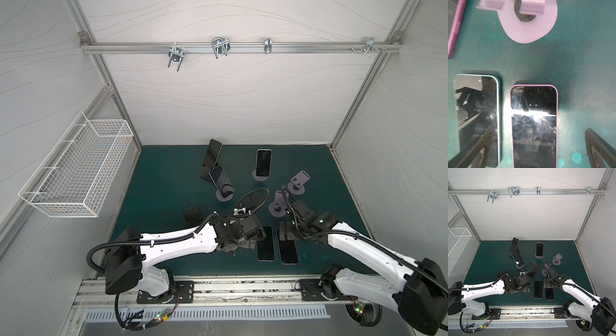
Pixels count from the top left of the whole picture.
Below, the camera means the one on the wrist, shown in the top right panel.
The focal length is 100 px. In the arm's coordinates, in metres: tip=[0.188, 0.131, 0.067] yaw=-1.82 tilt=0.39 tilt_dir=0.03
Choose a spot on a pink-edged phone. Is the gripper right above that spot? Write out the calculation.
Pink-edged phone: at (534, 123)
Going straight down, the gripper lands at: (541, 112)
Gap right in the image ≈ -0.012 m
Gap up in the image ≈ -0.018 m
Image right, in the arm's axes = (cos(yaw), sin(yaw)) = (cos(-1.82), sin(-1.82)) = (-0.247, -0.969)
Image up, in the arm's axes = (-sin(yaw), cos(yaw)) = (0.969, -0.247)
Move = gap right × image right + gap up × image up = -0.012 × (-0.247, -0.969) + (-0.018) × (0.969, -0.247) = (-0.014, 0.016) m
Target = tip + move = (0.188, 0.131) + (-0.014, 0.016) = (0.174, 0.147) m
Distance to move = √((-0.014)² + 0.016²) = 0.021 m
Lined up (within 0.02 m)? 0.021 ≥ 0.02, so no
